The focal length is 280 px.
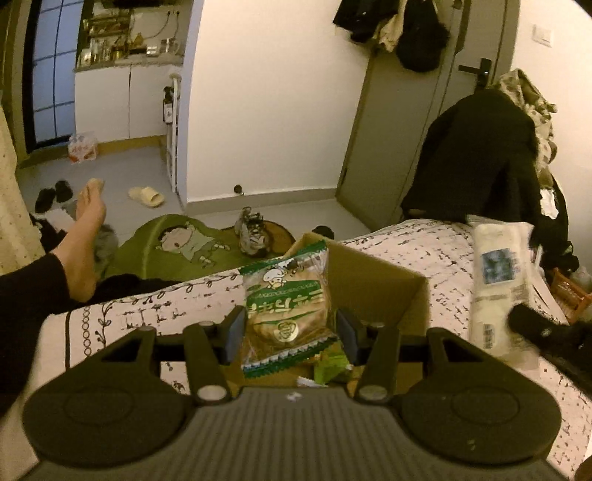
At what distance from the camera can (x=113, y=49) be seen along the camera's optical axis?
1539 mm

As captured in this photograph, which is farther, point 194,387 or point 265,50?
point 265,50

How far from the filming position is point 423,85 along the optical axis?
1.019 meters

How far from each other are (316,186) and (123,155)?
151.9 cm

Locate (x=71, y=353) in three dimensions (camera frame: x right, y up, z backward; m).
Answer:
(-0.253, -0.122, -0.220)

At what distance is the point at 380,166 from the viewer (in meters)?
1.372

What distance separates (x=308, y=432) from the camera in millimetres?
47

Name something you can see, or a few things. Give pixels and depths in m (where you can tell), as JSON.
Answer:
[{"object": "green rug", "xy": [167, 248], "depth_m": 1.061}, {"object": "green-and-clear snack packet", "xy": [285, 296]}, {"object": "black coat", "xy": [481, 155], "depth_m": 0.475}, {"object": "orange crate", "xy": [570, 296]}, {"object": "open cardboard box", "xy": [374, 274], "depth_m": 0.299}, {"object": "long white snack packet", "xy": [500, 289]}]

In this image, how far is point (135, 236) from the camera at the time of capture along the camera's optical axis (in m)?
1.068

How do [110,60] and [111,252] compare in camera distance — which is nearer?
[111,252]

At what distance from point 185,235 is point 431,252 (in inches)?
39.00

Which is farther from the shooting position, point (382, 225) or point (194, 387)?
point (382, 225)

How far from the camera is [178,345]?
0.290 feet

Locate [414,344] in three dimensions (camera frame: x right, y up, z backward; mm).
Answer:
(44, -35, -88)

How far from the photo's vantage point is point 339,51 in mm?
1131

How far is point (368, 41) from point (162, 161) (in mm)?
1533

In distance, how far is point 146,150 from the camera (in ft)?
6.178

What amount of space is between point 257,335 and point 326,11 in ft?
4.728
